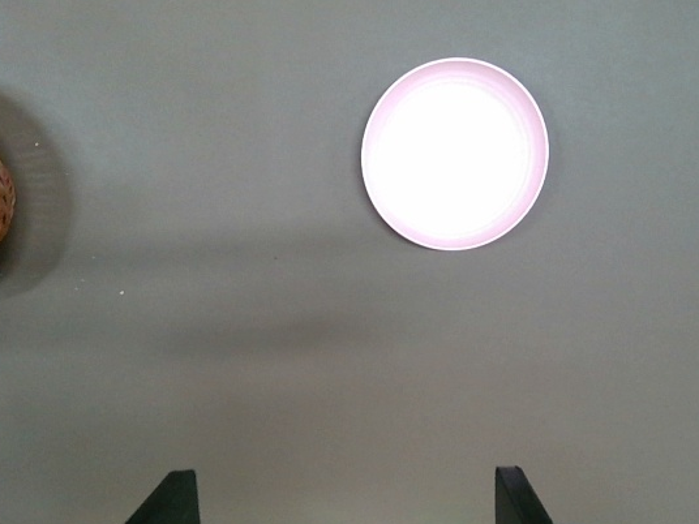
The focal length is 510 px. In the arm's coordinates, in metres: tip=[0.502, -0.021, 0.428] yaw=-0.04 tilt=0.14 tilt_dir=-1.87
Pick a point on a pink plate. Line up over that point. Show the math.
Pink plate: pixel (457, 134)
Going straight down, the gripper lands at: (380, 253)
Error right in the picture ≈ 0.083 m
Error up in the picture ≈ 0.128 m
Picture right, in the arm's axes = (cos(yaw), sin(yaw)) = (cos(-0.04), sin(-0.04)) = (0.999, -0.040)
Picture up, in the arm's axes = (-sin(yaw), cos(yaw)) = (0.040, 0.999)
Move = error right × picture right + error up × picture up = 0.083 × (0.999, -0.040) + 0.128 × (0.040, 0.999) = (0.088, 0.125) m
Goal = tip + move = (0.502, -0.021) + (0.088, 0.125) = (0.590, 0.104) m
Length of the move = √(0.088² + 0.125²) = 0.153 m
Lined up to begin with (within 0.02 m)? 0.153 ≥ 0.02, so no
